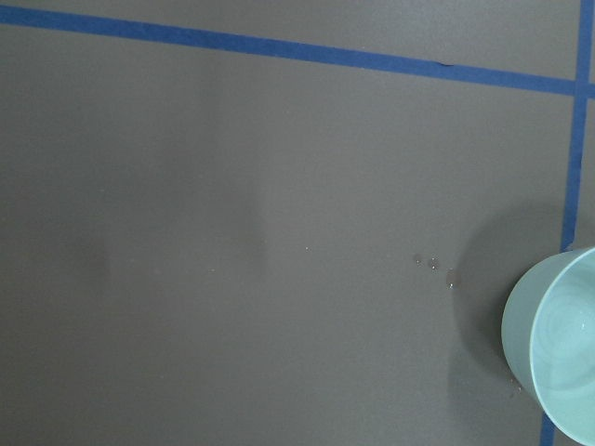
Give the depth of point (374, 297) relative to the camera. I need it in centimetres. That's 27 cm.
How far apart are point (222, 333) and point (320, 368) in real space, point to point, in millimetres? Around 64 mm, point to point.
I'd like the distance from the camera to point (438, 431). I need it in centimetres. About 28 cm.
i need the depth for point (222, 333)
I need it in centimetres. Around 26 cm.
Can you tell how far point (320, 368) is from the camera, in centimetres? About 27 cm.
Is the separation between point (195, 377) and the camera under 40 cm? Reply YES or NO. YES
